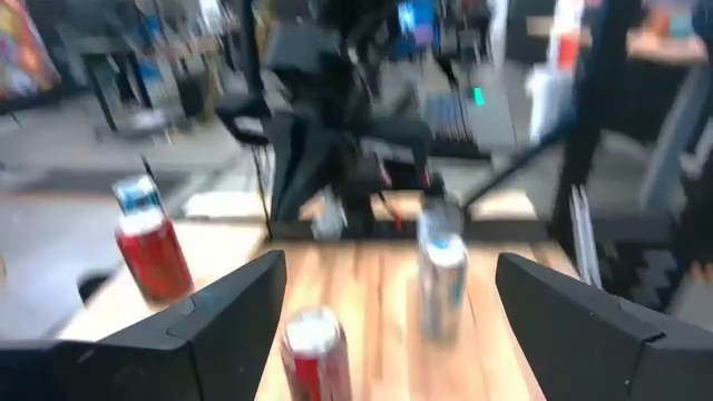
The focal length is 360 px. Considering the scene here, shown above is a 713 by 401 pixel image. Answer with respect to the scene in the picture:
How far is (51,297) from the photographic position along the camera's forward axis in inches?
71.19

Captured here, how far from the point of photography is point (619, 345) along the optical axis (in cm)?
6.2

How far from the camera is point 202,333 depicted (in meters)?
0.06

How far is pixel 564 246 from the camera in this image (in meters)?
0.63

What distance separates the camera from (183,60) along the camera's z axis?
173.39 inches

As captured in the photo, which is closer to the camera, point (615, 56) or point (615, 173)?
point (615, 56)

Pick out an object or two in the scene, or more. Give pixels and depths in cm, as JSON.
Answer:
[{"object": "silver can", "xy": [443, 277], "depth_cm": 41.9}, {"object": "red can", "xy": [312, 351], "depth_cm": 32.5}]

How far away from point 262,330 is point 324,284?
1.658 ft

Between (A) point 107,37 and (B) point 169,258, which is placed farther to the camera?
(A) point 107,37

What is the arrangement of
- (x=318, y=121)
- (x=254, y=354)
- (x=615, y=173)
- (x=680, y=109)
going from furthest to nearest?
(x=615, y=173) → (x=680, y=109) → (x=318, y=121) → (x=254, y=354)

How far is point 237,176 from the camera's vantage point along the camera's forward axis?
304.4 centimetres

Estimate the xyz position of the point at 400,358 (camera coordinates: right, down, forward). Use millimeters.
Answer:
(51, 195, 454)

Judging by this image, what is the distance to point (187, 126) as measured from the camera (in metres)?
4.27

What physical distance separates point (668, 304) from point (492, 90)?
96.2cm

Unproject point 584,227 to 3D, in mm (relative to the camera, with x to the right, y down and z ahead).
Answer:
(359, 38, 572)

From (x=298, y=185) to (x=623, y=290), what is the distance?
2.224 feet

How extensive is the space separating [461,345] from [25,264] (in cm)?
262.3

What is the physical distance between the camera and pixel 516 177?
58.7cm
